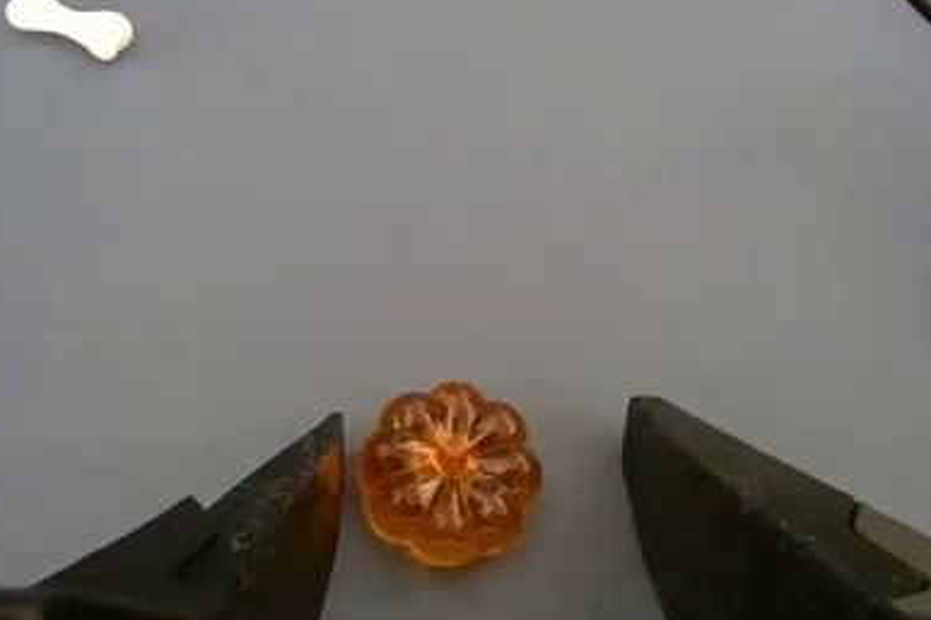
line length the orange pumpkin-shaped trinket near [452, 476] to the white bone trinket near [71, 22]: 111mm
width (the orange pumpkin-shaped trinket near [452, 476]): 22mm
